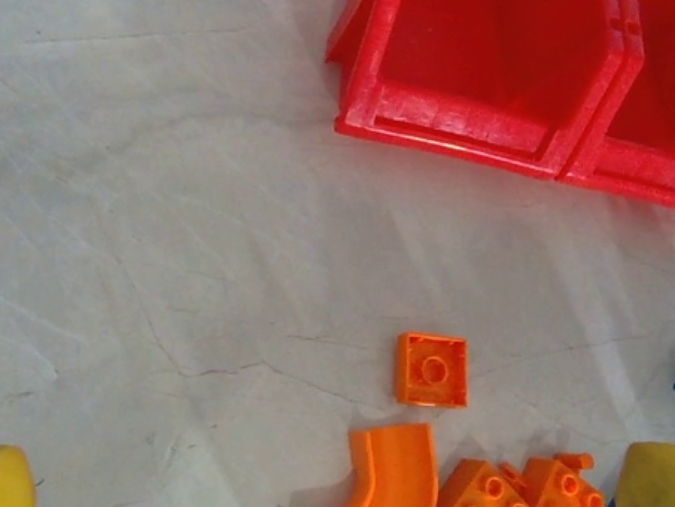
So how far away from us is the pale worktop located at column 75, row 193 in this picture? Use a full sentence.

The distance from the camera to the pale worktop located at column 75, row 193 is 9.5 inches.

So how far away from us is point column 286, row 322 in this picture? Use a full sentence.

The distance from the camera to point column 286, row 322 is 10.2 inches.

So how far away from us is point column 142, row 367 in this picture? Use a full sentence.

The distance from the camera to point column 142, row 367 is 9.2 inches.

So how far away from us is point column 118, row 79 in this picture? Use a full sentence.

The distance from the camera to point column 118, row 79 is 10.3 inches.

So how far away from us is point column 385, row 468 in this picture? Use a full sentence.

The distance from the camera to point column 385, row 468 is 9.7 inches.

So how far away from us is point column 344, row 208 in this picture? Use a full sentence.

The distance from the camera to point column 344, row 208 is 11.3 inches.

